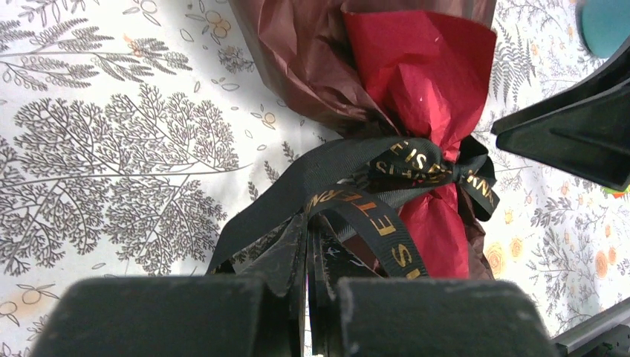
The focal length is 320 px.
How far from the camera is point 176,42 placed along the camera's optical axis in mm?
191

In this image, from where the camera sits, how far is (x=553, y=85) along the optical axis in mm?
424

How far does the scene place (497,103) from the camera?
35.4 centimetres

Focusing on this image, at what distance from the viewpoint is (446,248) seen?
0.631 ft

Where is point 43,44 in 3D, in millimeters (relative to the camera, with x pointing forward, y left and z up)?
(159, 138, 69)

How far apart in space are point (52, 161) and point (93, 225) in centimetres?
3.7

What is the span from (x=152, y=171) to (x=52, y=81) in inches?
2.52

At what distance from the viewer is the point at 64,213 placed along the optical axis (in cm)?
15.9

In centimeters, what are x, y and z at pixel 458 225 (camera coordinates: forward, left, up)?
(19.8, -8.8, -2.7)

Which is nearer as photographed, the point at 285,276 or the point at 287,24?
the point at 285,276

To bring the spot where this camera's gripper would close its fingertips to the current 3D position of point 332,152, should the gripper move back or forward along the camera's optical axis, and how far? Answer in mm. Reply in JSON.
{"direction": "forward", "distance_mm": 35}

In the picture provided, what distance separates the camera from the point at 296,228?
118 mm

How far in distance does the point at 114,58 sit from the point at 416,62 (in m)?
0.164

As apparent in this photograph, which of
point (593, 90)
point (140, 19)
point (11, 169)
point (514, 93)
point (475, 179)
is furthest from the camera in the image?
point (514, 93)

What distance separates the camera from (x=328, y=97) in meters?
0.179

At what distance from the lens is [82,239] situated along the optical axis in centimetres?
16.1

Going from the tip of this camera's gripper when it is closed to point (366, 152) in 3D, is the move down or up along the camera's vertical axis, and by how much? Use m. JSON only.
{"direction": "up", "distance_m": 0.036}

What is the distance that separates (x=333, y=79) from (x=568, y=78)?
0.449 metres

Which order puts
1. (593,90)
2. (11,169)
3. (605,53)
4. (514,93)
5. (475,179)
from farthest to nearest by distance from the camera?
(605,53), (514,93), (593,90), (475,179), (11,169)

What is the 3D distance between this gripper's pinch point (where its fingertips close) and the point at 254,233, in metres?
0.050

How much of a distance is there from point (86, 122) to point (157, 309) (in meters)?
0.176

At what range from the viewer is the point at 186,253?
0.608ft

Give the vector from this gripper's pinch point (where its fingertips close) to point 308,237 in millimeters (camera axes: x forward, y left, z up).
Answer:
(-37, 1, -1)

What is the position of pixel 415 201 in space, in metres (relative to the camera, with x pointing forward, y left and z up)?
(0.200, -0.062, -0.012)

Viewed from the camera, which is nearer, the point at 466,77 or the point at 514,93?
the point at 466,77

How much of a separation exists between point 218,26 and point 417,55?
0.127m

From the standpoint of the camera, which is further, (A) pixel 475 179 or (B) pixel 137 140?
(A) pixel 475 179
